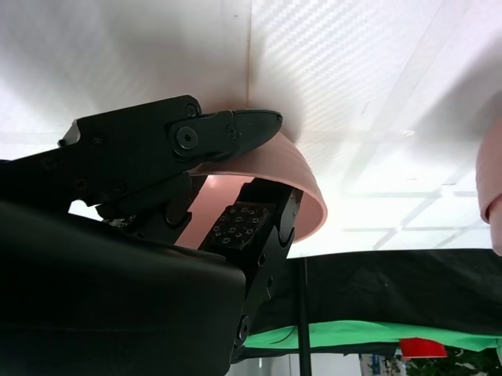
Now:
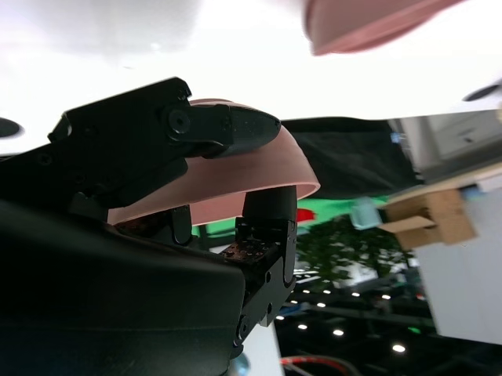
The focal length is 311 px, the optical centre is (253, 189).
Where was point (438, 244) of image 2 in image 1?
out of view
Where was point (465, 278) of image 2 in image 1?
out of view
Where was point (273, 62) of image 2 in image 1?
[410, 201]
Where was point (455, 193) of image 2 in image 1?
out of view
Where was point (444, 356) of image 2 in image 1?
out of view
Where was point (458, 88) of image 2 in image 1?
out of view
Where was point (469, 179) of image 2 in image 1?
out of view
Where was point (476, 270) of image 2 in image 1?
out of view
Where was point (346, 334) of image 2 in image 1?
out of view
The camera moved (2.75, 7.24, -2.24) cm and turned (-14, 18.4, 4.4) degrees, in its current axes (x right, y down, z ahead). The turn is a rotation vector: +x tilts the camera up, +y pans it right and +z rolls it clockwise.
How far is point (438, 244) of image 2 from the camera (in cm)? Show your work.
Match in image 1: out of view, so can't triangulate
Depth by eye ≈ 204.7 cm
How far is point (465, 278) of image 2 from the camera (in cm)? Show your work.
Match in image 1: out of view, so can't triangulate
Depth by eye ≈ 192.4 cm
